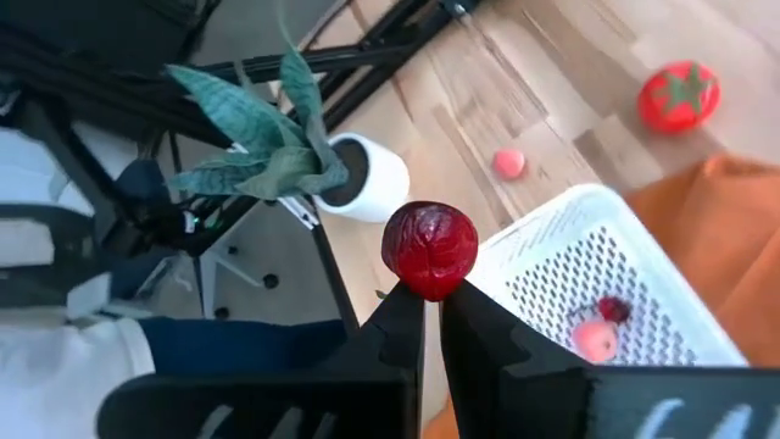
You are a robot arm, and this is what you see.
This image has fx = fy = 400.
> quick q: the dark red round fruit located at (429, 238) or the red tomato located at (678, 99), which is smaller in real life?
The dark red round fruit.
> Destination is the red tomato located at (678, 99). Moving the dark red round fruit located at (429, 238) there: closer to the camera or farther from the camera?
Farther.
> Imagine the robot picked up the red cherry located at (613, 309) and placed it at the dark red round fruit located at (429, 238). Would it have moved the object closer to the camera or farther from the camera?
Closer.
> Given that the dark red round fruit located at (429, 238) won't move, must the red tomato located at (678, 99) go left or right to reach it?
Left.
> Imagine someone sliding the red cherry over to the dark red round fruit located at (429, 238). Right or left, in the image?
Left.
